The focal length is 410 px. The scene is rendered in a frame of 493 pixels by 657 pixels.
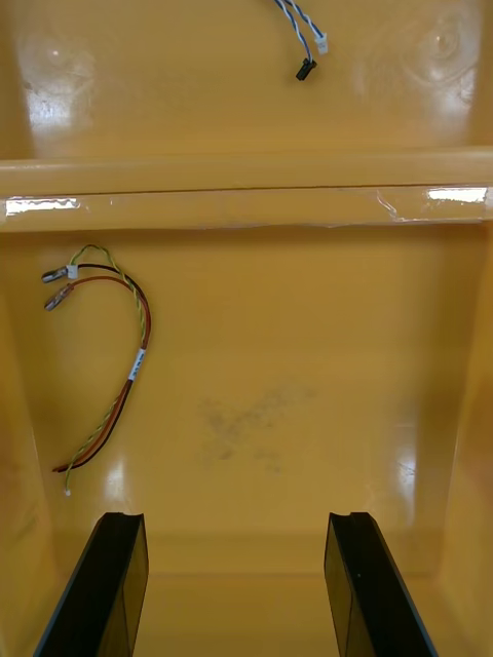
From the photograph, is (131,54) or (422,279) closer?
(131,54)

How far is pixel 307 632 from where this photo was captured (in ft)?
0.918

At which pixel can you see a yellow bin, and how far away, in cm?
(308, 339), 26.2 cm

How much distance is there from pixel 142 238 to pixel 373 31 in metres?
0.169

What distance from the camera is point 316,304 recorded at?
0.256 metres

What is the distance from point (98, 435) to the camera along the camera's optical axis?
11.20 inches

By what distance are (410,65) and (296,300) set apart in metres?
0.142

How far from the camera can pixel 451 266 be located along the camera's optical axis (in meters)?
0.247

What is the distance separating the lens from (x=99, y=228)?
0.183 m

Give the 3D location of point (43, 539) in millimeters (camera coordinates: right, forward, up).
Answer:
(-145, 300, -158)

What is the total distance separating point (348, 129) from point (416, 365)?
15.2 centimetres

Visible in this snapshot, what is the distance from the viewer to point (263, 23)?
211 millimetres

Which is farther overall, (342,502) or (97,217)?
(342,502)

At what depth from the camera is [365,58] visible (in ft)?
0.707

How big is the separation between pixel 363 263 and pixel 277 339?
0.071 meters

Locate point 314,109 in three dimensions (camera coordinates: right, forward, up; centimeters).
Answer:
(4.3, 22.3, 12.1)

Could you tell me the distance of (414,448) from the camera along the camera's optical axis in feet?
0.929

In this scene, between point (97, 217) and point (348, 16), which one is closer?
point (97, 217)
